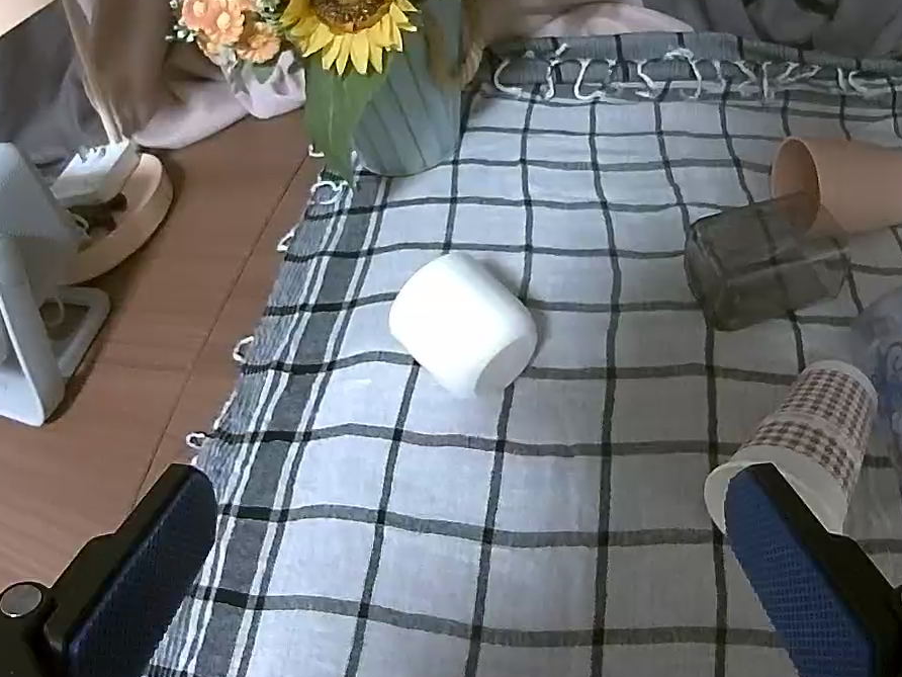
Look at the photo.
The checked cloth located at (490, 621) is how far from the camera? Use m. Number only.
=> 0.274
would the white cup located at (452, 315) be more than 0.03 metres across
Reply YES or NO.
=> YES
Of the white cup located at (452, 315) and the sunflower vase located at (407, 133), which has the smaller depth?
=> white cup
